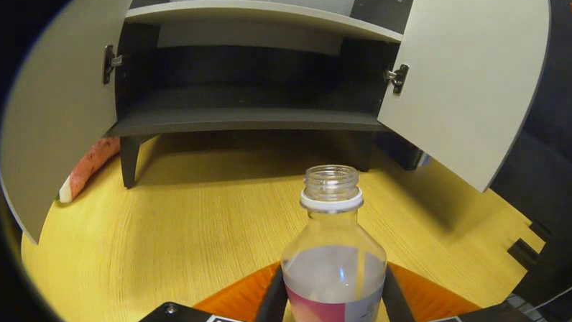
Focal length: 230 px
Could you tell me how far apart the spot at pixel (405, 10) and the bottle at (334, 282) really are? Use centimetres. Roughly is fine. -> About 49 cm.
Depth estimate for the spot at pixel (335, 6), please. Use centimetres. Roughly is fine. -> About 49 cm.
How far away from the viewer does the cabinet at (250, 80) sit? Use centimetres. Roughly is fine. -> About 54 cm.
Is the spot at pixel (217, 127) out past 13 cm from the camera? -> Yep.
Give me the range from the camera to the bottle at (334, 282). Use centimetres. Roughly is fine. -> About 9 cm.
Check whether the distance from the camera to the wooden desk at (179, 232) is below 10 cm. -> Nope.
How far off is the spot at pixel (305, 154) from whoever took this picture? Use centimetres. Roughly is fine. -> About 47 cm.
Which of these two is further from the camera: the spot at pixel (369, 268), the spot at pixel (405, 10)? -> The spot at pixel (405, 10).
